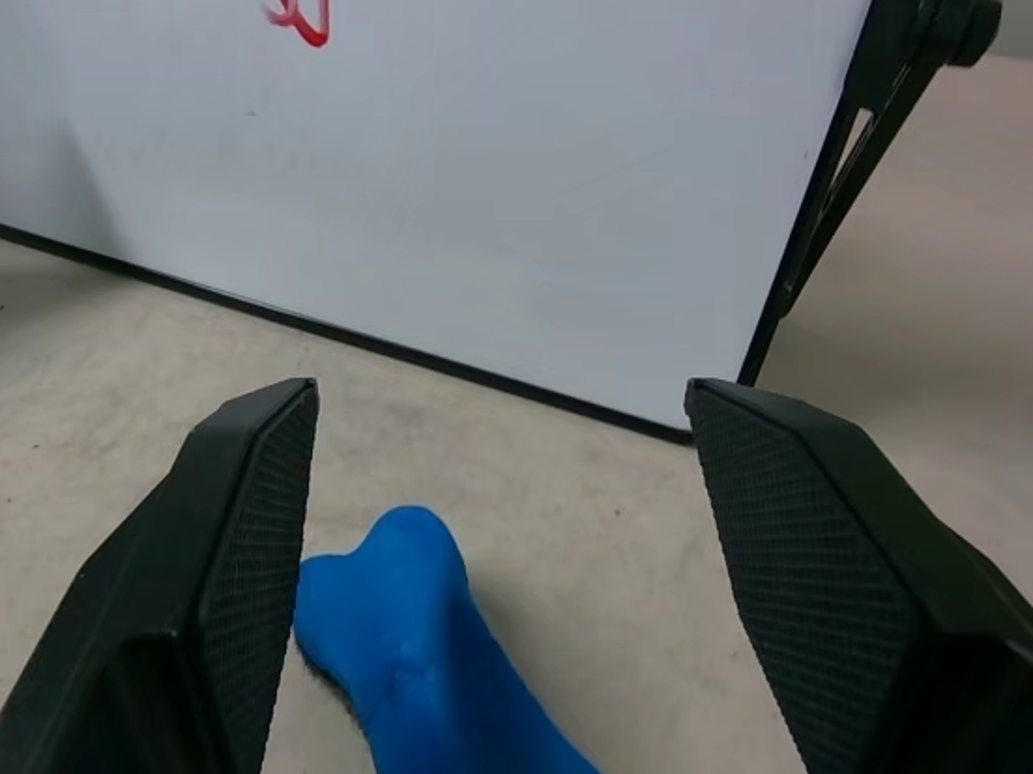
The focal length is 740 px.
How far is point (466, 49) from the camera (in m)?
0.192
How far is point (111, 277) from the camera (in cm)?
26.9
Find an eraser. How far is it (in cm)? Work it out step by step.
Location: (414, 634)
Opposite edges: (359, 723), (494, 640)
Size in pixels = sqrt((494 - 359)**2 + (723 - 640)**2) = 158 px
True size ~ 2.9 cm
Distance = focal length * true size / size in pixels = 740 * 2.9 / 158 = 13.6 cm
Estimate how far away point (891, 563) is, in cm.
6.2
